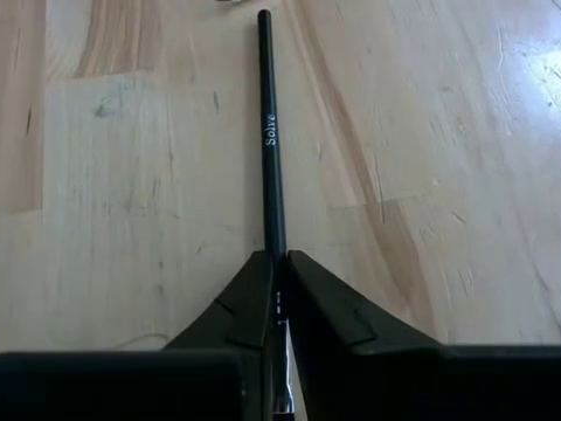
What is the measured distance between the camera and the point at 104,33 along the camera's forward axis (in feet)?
0.43

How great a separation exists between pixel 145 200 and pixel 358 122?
7.3 cm

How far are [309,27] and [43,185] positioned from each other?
106 mm

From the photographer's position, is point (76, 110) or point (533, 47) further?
point (533, 47)

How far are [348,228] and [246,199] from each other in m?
0.03

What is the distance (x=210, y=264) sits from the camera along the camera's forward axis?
10.9 cm

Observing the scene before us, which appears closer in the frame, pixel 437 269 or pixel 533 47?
pixel 437 269

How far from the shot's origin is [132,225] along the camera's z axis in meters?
0.11

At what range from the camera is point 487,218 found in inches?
4.79

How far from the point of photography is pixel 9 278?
0.10m

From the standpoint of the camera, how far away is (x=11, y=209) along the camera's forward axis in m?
0.11

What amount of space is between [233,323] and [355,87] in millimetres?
97

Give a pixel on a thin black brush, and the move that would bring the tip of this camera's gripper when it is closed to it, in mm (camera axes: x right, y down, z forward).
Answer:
[269,130], offset (-5, -44, 13)

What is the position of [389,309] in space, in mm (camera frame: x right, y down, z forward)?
(30, 28, 110)

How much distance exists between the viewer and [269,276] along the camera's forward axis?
9.0 cm

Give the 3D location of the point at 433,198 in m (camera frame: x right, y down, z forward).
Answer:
(0.047, -0.004, 0.122)

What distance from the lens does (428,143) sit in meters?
0.13
